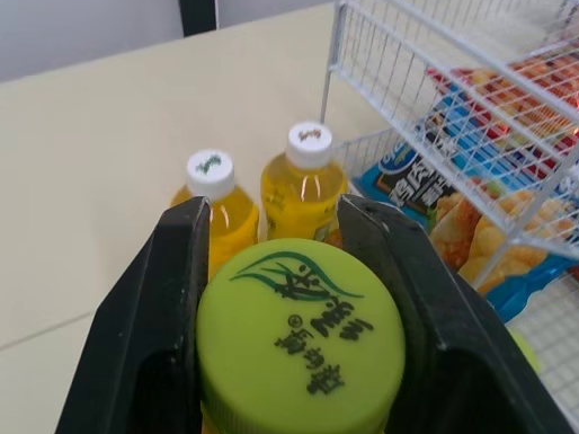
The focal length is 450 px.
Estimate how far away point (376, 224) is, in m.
0.081
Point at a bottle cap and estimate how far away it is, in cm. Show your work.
Location: (210, 168)
Edges: (187, 174), (233, 174)
Apparent span = 233 − 187 = 46 px
Actual span ≈ 2.7 cm
Depth = focal length × actual span / apparent span = 450 × 2.7 / 46 = 26.4 cm
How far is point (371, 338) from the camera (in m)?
0.063
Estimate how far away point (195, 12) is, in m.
0.816
